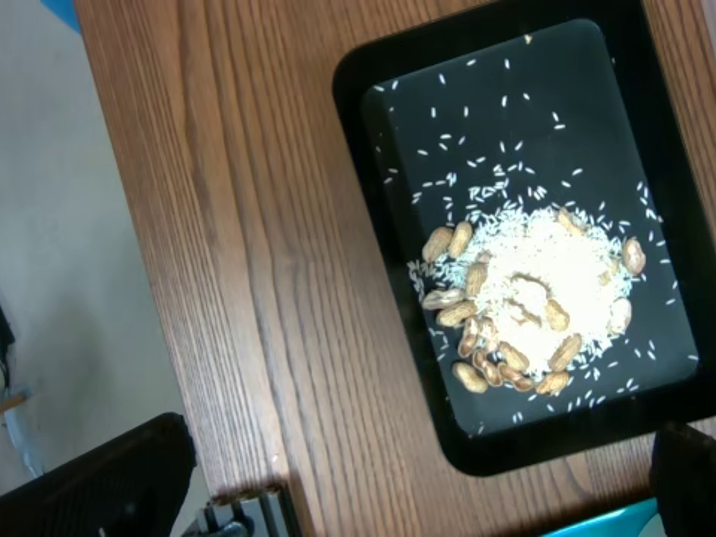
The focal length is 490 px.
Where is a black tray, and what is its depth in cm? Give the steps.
Pixel: (616, 114)
Edge pixels: (388, 273), (693, 182)
Apparent size = sqrt((693 - 388)^2 + (273 - 182)^2) = 318 px
Real size ≈ 19.2 cm
Distance from the camera = focal length * real size / apparent size = 490 * 19.2 / 318 = 29.6 cm
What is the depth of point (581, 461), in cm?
32.7
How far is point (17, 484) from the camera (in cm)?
122.3
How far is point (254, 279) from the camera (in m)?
0.338
